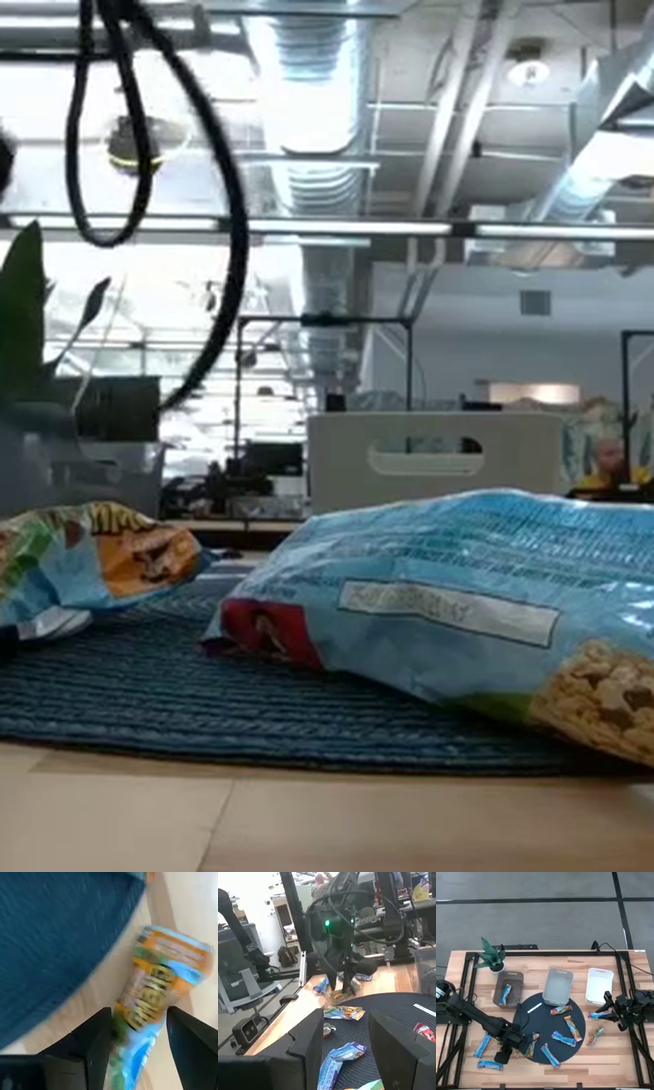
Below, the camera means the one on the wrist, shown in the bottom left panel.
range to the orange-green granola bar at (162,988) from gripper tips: 2.1 centimeters
